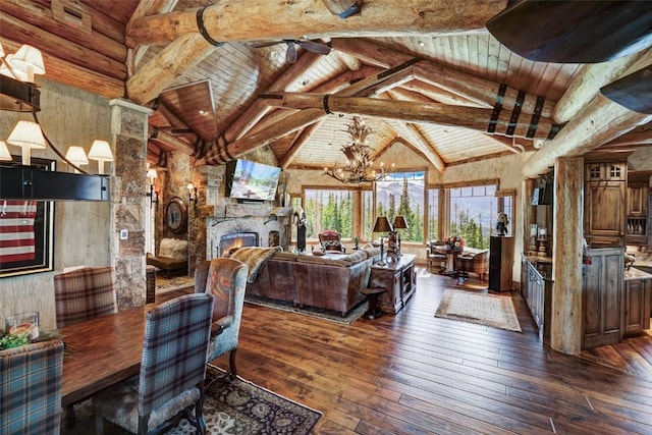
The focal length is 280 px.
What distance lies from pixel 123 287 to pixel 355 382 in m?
2.96

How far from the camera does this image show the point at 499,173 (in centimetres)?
687

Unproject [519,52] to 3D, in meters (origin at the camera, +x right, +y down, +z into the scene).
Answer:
(0.70, -0.60, 1.03)

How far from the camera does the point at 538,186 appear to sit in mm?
5324

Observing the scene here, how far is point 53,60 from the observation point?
9.32 feet

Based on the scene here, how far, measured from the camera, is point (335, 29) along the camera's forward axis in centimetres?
215

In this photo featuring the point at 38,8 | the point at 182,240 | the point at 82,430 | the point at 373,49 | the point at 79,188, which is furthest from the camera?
the point at 182,240

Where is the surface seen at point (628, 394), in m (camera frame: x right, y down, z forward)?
(2.73, 1.60, 2.56)

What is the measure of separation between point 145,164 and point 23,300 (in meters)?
1.87

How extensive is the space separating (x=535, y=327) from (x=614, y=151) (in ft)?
8.95

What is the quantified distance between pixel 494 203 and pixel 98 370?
8033mm

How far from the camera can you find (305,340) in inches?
142

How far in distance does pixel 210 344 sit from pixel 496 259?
5780 millimetres

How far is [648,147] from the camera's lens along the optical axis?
4.75m

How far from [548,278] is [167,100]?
724 cm

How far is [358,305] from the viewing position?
4.91m

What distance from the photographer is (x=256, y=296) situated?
17.4 ft

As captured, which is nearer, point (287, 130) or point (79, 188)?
point (79, 188)

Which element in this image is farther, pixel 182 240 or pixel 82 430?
pixel 182 240

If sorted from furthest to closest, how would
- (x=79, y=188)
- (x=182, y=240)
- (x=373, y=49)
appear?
(x=182, y=240)
(x=373, y=49)
(x=79, y=188)

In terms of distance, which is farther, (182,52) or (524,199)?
(524,199)

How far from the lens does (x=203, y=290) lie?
317 centimetres

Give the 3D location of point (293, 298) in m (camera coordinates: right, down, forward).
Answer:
(-0.54, 1.37, 4.77)
